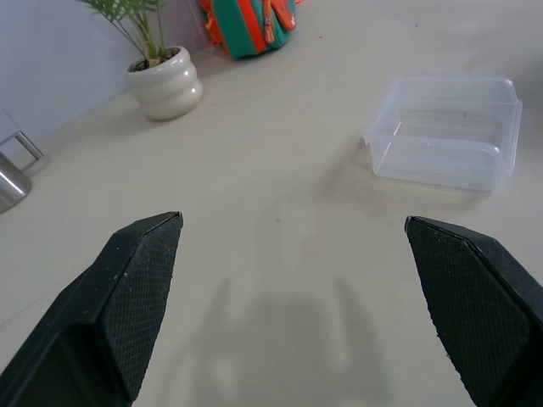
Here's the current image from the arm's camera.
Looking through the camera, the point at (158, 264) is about 83 mm away.
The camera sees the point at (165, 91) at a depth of 475 mm.
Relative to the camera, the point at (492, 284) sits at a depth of 66 mm.
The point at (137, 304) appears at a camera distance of 70 mm.
